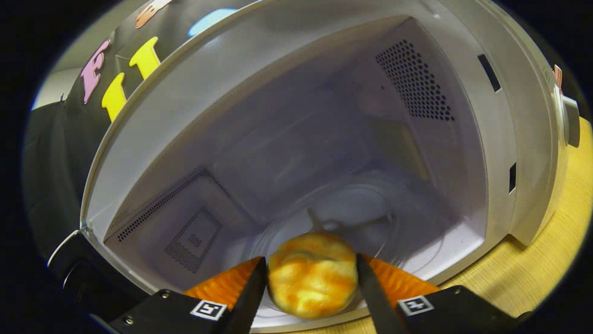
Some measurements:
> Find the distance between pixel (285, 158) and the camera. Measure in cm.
30.7 cm
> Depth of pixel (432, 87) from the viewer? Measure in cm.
8.4 cm
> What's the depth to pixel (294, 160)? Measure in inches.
12.1 in
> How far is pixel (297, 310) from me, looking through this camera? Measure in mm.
87 mm
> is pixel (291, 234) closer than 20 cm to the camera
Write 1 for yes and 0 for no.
0
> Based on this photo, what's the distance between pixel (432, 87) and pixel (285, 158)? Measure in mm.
244 mm
